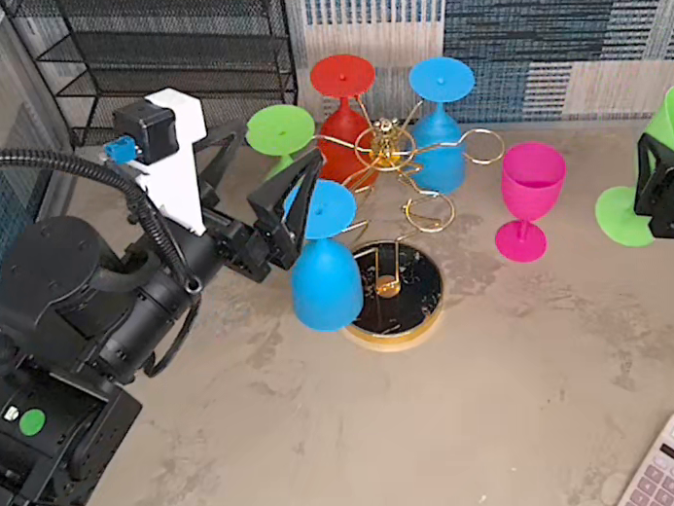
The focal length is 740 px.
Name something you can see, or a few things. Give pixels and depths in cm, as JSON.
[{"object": "black mesh shelf rack", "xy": [103, 17], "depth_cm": 109.0}]
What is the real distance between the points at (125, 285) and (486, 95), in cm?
87.9
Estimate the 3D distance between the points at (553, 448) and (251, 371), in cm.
39.3
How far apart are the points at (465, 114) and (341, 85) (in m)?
0.441
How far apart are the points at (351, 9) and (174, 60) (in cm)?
29.6
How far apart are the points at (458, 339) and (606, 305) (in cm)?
21.2
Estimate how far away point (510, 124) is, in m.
1.266
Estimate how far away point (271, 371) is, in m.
0.964
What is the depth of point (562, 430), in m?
0.916
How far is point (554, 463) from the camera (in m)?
0.877
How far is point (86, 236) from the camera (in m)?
0.419
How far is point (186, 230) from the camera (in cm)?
49.8
